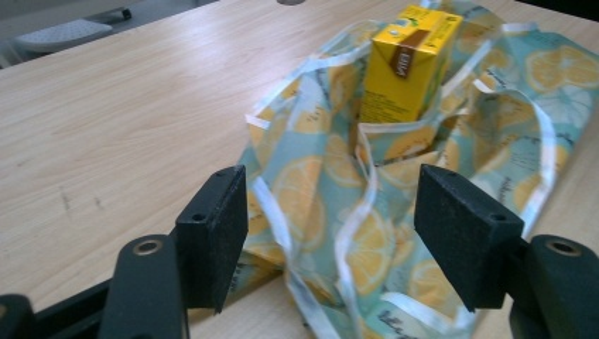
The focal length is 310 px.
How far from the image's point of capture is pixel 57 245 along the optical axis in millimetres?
223

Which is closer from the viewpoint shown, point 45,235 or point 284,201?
point 284,201

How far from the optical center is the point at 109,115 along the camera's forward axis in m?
0.322

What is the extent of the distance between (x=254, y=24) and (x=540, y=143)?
39.5cm

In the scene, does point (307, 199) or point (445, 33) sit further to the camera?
point (445, 33)

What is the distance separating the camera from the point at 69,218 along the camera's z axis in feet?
0.779

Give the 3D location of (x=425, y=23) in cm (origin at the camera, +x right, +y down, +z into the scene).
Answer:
(8.3, -9.6, 20.0)

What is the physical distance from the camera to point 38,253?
219 mm

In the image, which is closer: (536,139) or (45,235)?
(536,139)

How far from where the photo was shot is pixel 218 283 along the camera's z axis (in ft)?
0.243

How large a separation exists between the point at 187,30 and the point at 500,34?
0.398 m

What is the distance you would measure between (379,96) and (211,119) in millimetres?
175

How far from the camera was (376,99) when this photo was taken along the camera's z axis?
0.216 m

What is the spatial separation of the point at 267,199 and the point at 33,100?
352 millimetres

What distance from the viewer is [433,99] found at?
0.216 metres

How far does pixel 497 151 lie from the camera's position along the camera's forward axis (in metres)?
0.205

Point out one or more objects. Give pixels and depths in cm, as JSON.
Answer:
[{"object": "bag", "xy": [332, 212], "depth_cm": 17.7}, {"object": "carton", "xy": [410, 64], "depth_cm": 18.7}]

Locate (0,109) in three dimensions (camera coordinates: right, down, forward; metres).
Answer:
(-0.328, -0.066, 0.335)
